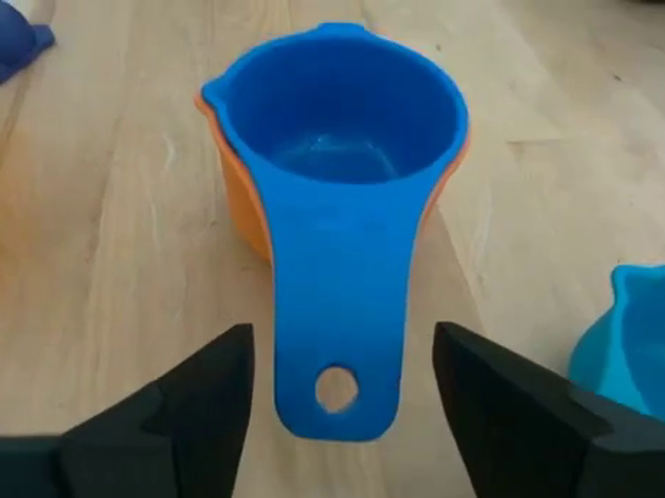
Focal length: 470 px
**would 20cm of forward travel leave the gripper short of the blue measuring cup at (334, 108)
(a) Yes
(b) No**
(b)

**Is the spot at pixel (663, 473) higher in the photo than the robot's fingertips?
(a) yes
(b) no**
(b)

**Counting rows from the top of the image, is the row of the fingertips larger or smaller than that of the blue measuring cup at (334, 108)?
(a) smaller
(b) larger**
(b)

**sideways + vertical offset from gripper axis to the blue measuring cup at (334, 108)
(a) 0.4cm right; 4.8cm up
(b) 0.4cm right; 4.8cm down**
(a)

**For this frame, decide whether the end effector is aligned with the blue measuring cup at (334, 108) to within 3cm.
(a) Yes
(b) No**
(b)

